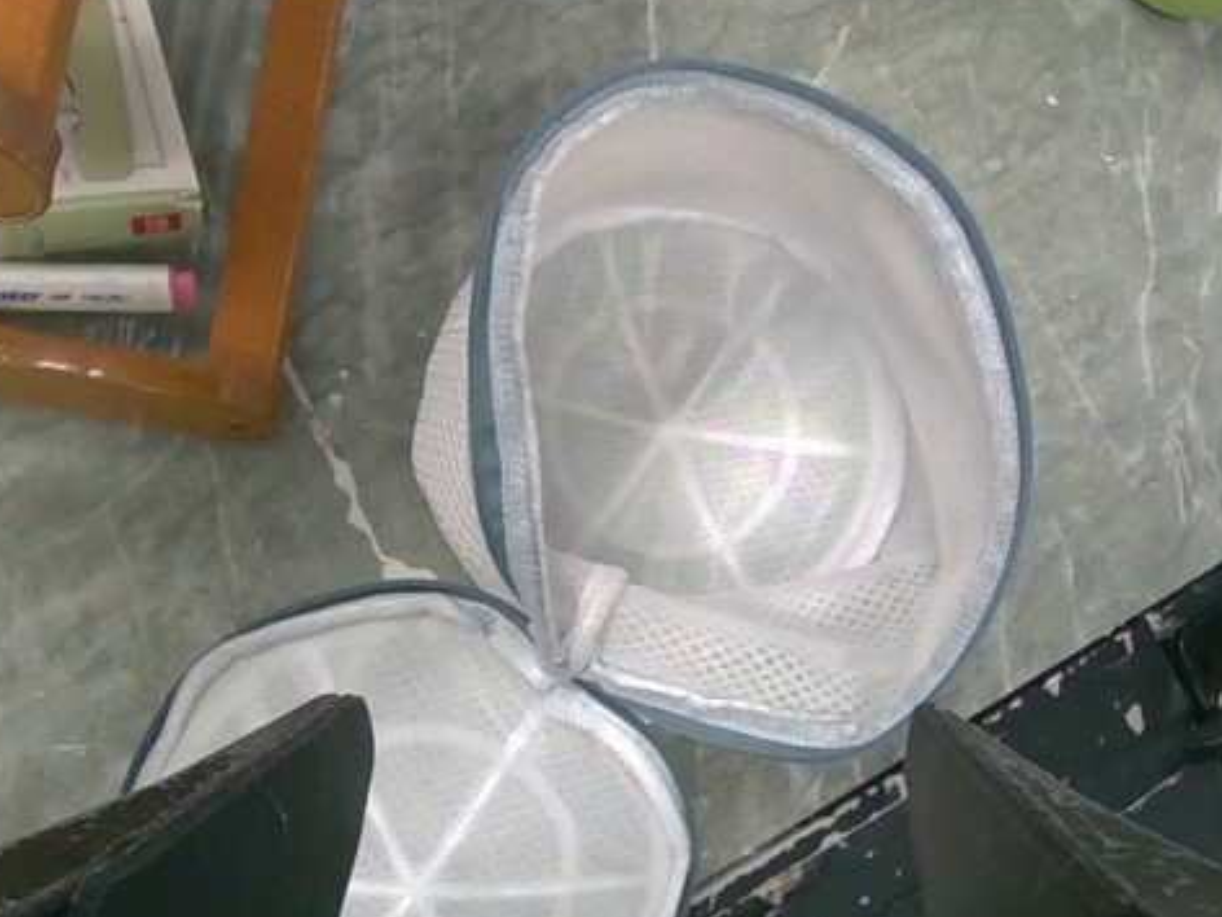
breadth of the laundry bag at (721, 436)	15 centimetres
